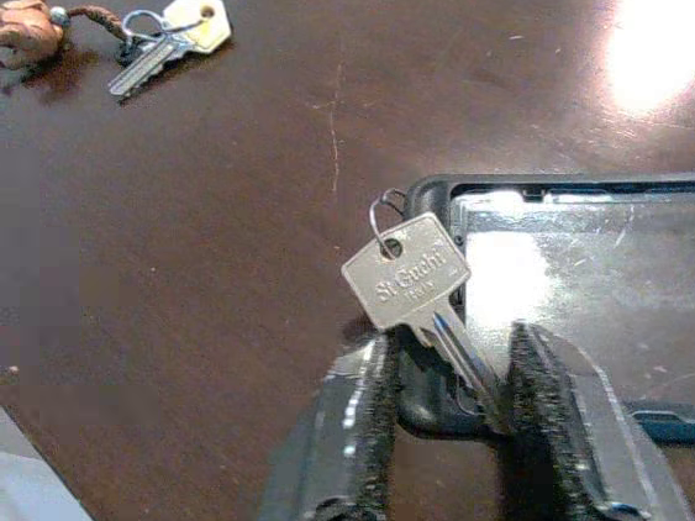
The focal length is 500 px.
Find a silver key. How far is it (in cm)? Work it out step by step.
Pixel: (404, 289)
Edges: (381, 234), (511, 429)
Apparent size = sqrt((511 - 381)^2 + (429 - 234)^2) = 234 px
Actual size ≈ 5.1 cm
Distance from the camera = focal length * actual size / apparent size = 500 * 5.1 / 234 = 10.9 cm
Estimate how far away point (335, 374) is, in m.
0.088
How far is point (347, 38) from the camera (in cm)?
19.8
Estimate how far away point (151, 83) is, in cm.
20.2
